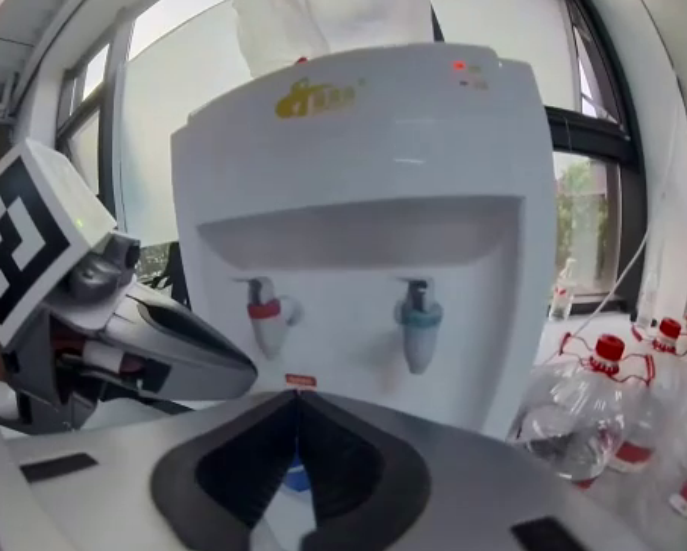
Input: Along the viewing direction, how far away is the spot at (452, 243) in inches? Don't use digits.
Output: six inches
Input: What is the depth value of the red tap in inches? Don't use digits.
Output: six inches
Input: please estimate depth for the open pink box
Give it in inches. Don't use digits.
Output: not in this picture
